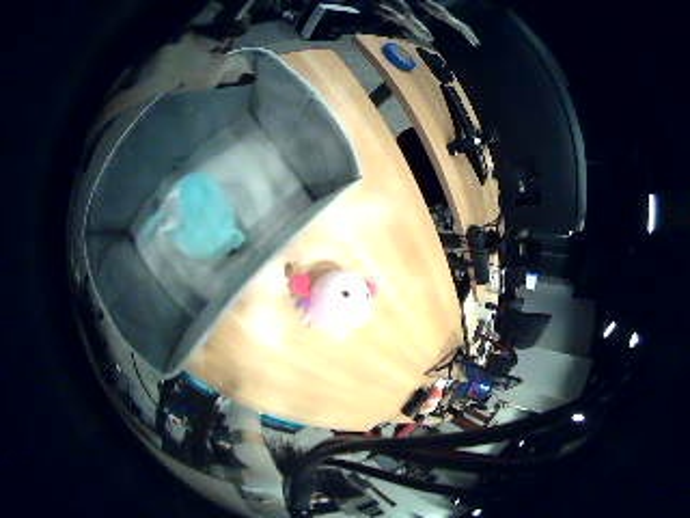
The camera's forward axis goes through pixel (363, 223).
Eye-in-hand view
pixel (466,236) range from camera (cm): 52.4
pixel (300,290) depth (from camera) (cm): 24.1
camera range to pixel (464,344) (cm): 104.9
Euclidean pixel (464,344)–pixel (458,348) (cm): 26.5
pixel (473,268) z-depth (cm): 58.3
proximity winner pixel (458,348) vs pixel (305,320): pixel (305,320)
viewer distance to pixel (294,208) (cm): 26.6
